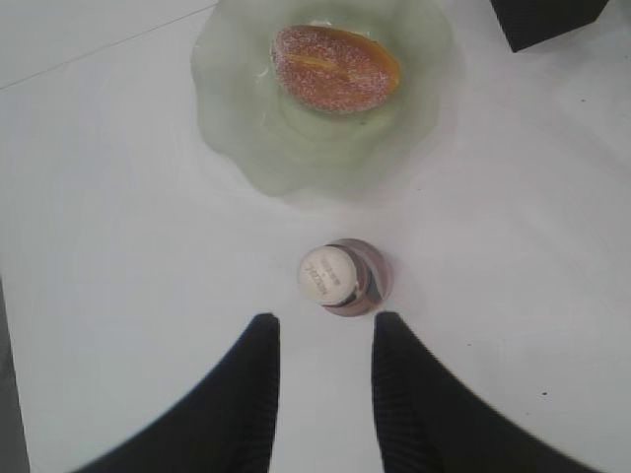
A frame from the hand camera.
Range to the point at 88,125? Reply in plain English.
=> Its depth is about 501 millimetres.
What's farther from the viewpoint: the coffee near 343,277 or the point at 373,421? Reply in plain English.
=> The point at 373,421 sits farther back.
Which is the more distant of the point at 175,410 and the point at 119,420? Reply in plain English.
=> The point at 119,420 is deeper.
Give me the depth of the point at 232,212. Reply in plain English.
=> I'd say 456 millimetres.
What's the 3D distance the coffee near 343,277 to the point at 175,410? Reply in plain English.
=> roughly 187 millimetres
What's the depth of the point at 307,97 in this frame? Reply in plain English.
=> Approximately 408 millimetres.
